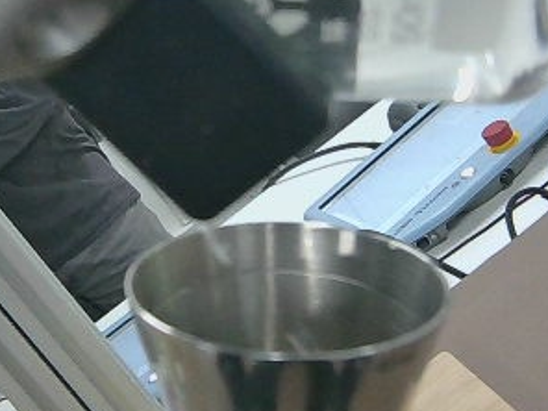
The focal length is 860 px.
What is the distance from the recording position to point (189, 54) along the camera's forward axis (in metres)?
0.096

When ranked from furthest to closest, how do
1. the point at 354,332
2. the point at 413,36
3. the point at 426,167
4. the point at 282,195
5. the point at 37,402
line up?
the point at 282,195 → the point at 426,167 → the point at 37,402 → the point at 354,332 → the point at 413,36

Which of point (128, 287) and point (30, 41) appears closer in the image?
point (30, 41)

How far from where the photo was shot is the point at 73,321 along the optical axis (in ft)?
1.639

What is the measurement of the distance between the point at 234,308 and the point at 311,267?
15mm

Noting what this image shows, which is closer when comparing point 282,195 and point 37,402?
point 37,402

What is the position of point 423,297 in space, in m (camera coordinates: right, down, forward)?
(0.022, 0.014, 0.132)

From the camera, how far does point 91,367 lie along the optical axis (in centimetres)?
51.0

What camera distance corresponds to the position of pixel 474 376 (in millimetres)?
491

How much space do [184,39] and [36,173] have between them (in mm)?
1406

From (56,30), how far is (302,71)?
1.15 inches

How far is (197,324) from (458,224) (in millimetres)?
752

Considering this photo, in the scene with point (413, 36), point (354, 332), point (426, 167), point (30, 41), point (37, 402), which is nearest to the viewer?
point (30, 41)

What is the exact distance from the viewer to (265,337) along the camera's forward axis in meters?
0.147

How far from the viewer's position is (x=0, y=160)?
1395 millimetres

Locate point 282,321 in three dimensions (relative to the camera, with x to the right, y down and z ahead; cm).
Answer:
(0.1, 1.9, 14.7)

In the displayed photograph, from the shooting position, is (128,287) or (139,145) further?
(128,287)

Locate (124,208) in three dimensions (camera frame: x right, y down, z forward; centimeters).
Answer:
(-26.7, 0.5, 153.3)

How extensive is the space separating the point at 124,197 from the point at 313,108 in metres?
1.469

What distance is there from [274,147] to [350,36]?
0.020m

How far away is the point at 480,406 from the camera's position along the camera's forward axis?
469mm

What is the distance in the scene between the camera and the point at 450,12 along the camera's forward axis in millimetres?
116

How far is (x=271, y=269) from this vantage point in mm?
147
